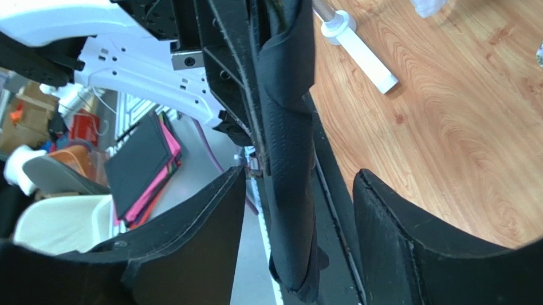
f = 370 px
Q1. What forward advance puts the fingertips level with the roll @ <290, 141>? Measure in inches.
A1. Roughly 0.4 inches ahead of the tips.

